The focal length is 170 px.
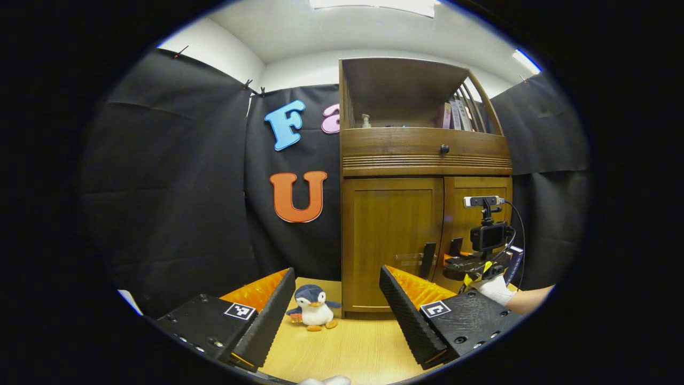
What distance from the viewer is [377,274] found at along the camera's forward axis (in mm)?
438

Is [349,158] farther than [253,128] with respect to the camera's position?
No

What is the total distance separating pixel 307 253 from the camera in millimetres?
871

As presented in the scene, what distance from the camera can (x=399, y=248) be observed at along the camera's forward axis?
1.377 feet

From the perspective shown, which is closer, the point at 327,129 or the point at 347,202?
the point at 347,202

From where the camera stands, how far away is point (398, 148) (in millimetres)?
404

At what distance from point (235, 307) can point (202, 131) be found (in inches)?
32.85

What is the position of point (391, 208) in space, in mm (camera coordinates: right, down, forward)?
(133, 39, 416)

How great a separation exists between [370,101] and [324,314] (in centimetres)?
105.2

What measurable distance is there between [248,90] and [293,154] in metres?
0.587

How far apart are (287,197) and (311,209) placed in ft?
0.484

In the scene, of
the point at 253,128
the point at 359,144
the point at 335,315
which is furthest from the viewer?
the point at 253,128

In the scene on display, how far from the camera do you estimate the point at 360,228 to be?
431 millimetres

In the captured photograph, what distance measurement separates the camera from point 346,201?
430mm

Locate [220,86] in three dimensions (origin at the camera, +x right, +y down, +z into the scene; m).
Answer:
(-0.629, -0.660, 0.562)

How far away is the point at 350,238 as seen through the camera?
0.437m

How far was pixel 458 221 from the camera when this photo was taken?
1.242 feet
